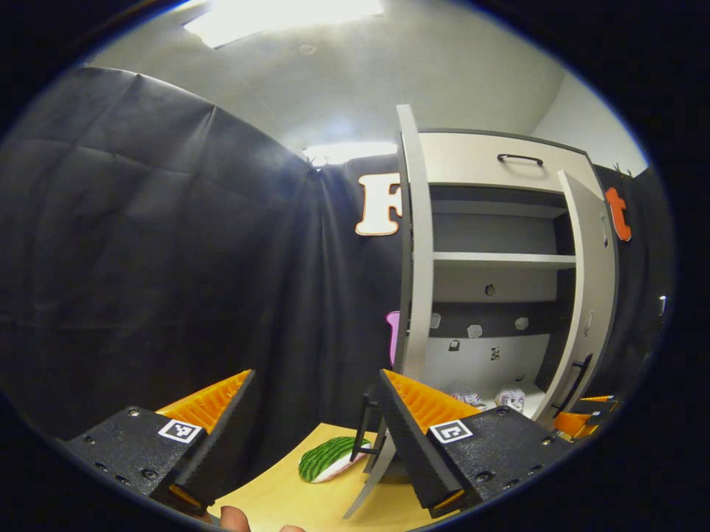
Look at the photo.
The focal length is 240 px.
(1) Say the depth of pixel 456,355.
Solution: The camera is 23.9 in from pixel 456,355.
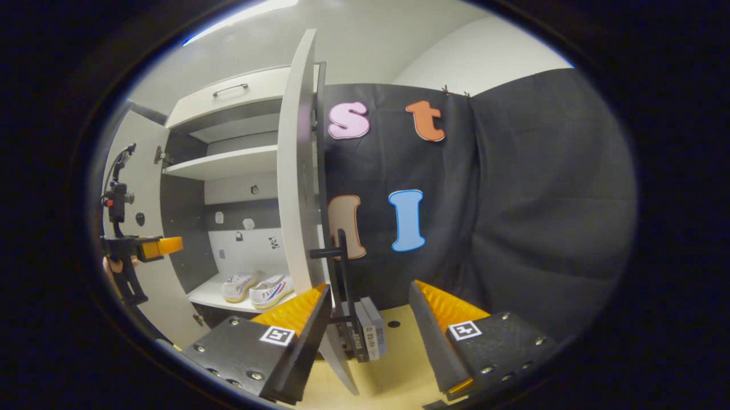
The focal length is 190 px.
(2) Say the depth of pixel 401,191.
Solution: The camera is 28.6 in from pixel 401,191.
